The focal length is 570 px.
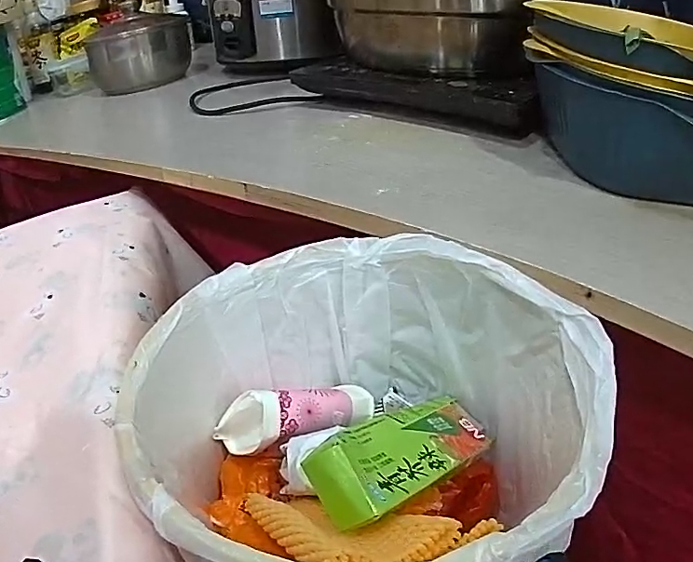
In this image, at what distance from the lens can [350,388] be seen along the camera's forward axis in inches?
15.51

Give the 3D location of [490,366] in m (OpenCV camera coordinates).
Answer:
(0.095, 0.054, 0.372)

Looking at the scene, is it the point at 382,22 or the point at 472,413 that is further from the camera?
the point at 382,22

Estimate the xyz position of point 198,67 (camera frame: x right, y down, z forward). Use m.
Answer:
(-0.257, -0.403, 0.992)

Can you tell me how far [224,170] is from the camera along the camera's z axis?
49.9cm

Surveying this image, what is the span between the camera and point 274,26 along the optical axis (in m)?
0.787

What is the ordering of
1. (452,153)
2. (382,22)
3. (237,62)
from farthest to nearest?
(237,62) → (382,22) → (452,153)

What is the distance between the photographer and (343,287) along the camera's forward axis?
1.292 feet

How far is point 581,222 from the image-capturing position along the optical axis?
15.60 inches

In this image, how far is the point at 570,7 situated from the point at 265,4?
44.0 cm

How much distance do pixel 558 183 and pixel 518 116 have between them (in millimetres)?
96

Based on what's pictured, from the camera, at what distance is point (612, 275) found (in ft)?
1.100

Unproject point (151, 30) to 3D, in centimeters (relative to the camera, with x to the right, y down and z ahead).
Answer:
(-29.7, -42.0, 83.9)

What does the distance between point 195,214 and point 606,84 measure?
0.461 meters

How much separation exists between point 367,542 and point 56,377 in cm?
21.0

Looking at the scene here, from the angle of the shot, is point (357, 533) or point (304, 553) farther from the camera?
point (357, 533)

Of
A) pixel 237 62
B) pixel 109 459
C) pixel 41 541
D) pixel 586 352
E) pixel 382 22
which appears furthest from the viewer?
pixel 237 62

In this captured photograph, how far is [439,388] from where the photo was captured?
15.98 inches

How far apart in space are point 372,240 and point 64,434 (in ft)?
0.741

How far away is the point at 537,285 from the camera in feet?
1.049

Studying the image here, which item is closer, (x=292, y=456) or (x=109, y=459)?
(x=109, y=459)

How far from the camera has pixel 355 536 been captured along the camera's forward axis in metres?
0.253

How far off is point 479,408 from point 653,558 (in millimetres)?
303
